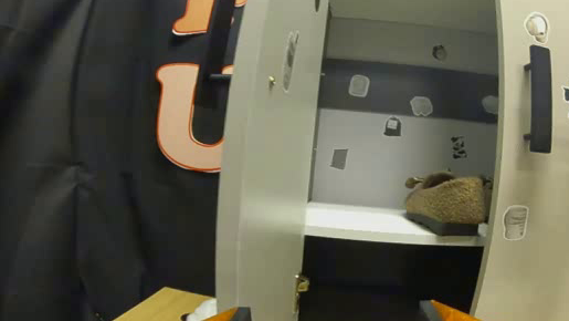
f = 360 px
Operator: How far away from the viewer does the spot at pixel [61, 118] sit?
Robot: Looking through the camera, the spot at pixel [61, 118] is about 861 millimetres away.
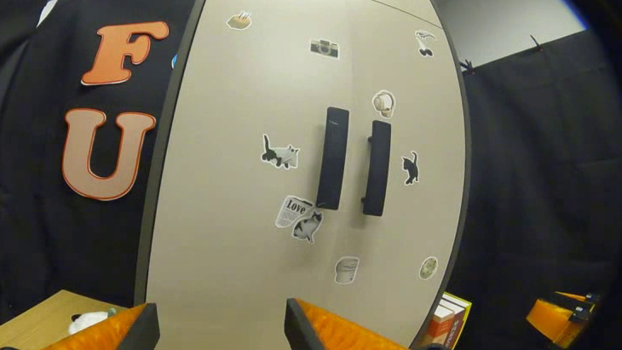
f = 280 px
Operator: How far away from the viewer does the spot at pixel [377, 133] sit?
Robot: Looking through the camera, the spot at pixel [377, 133] is about 392 millimetres away.
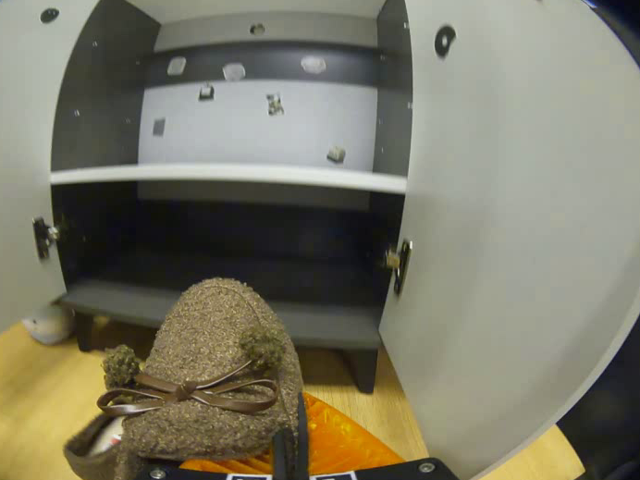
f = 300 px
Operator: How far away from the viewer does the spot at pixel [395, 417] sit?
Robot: Looking through the camera, the spot at pixel [395, 417] is about 311 millimetres away.
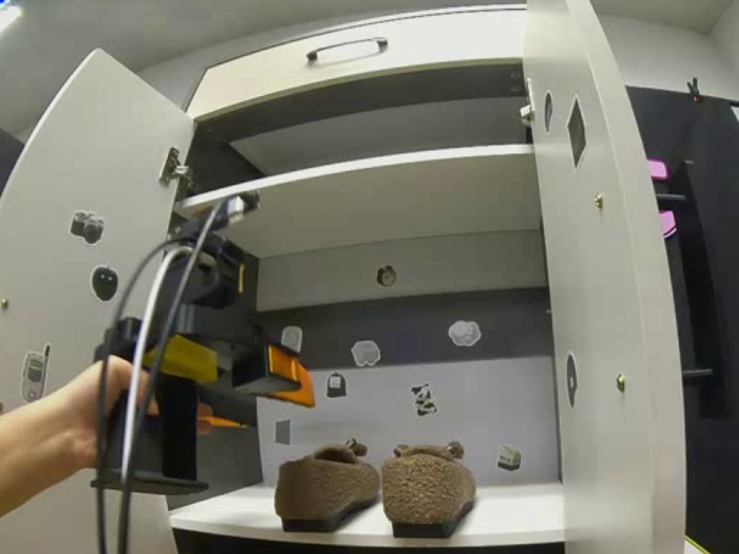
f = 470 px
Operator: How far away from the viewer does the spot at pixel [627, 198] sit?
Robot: Looking through the camera, the spot at pixel [627, 198] is about 178 millimetres away.
